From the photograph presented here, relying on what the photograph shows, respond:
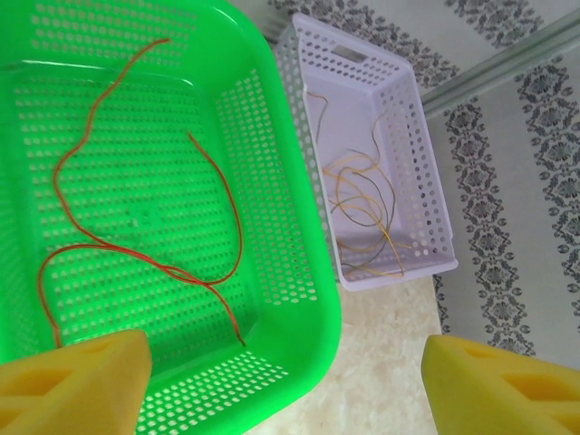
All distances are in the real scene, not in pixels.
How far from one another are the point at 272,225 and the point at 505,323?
18.73 inches

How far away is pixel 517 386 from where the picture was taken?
71 mm

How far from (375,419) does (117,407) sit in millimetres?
476

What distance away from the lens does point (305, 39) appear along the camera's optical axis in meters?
0.46

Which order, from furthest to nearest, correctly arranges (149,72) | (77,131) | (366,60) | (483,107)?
(483,107), (366,60), (149,72), (77,131)

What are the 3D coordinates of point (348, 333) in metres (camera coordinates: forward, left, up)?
(0.474, -0.086, -0.150)

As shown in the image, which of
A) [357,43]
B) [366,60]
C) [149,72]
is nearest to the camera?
[149,72]

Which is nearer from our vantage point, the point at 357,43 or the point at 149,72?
the point at 149,72

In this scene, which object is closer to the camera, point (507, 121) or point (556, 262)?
point (556, 262)

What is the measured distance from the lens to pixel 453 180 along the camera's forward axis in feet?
2.25

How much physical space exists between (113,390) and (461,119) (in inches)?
29.61

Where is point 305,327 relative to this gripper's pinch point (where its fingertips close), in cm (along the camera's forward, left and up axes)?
(25.3, -2.0, -7.0)

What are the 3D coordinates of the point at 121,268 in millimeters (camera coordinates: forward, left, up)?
(321, 146, -44)

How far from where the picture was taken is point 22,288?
0.26 meters

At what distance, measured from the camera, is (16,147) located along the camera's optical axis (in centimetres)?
29.4

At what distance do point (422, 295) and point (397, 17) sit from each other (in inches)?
17.10

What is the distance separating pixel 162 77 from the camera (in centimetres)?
38.6

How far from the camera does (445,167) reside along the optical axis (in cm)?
70.2

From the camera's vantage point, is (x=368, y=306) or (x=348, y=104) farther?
(x=348, y=104)

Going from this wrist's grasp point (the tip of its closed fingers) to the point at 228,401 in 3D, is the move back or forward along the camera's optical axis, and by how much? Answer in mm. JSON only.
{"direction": "forward", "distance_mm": 182}

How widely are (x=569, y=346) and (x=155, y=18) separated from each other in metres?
0.69

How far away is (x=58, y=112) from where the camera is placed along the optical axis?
1.042ft

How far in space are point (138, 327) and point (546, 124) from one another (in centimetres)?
65.8

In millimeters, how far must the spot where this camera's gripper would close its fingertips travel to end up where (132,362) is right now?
38

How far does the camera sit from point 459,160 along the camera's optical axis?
0.68 metres

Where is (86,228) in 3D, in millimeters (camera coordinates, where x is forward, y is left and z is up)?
(311, 173, -7)

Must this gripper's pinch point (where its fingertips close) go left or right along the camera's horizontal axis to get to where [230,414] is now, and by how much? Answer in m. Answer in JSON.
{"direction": "left", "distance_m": 0.040}
